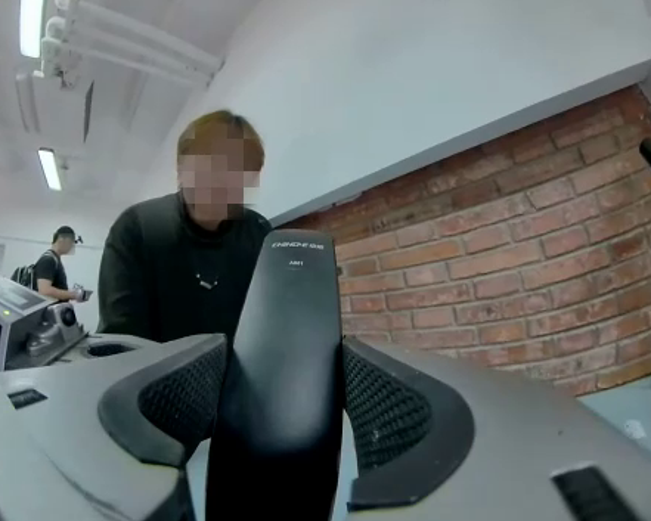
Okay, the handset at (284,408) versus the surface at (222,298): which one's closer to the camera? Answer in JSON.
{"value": "handset at (284,408)"}

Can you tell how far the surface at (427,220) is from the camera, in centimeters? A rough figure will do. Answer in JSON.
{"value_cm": 62}

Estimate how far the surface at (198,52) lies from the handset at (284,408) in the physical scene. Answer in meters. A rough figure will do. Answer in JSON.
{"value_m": 1.99}

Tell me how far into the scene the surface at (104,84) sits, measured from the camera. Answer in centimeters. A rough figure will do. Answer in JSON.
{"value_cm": 106}

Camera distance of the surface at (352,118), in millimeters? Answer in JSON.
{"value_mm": 579}

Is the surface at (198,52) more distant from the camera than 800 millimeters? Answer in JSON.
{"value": true}

